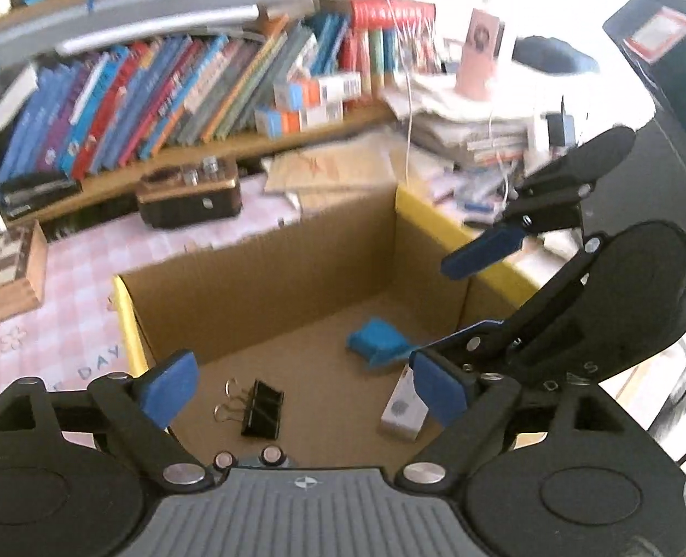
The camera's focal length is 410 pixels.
The estimated depth of the point at (295, 349) from the camera is 13.6 in.
The estimated depth of the point at (303, 341) from the camera is 13.8 in.
The estimated depth of the point at (611, 56) from the camera is 50.3 in.
The estimated depth of the point at (190, 34) from the camera is 19.5 in.
The estimated depth of the point at (43, 329) from the camera is 13.6 in.
The estimated depth of the point at (521, 297) from the camera is 9.8 in.
The actual distance between the point at (190, 34) and the point at (303, 341) is close to 18.8 in.
